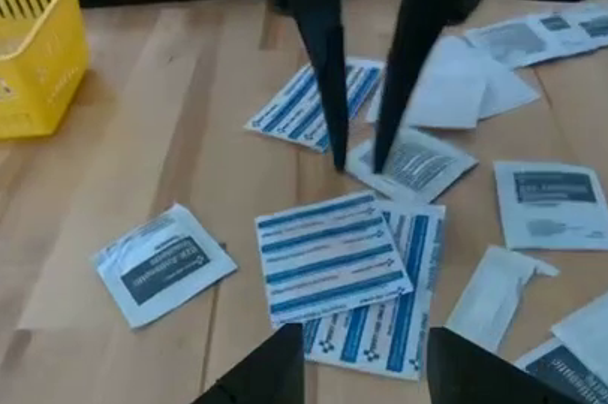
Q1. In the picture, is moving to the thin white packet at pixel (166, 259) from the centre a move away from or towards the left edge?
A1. towards

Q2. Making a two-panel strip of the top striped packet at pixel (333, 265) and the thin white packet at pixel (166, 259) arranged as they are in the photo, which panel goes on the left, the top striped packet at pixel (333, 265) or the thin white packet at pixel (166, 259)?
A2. the thin white packet

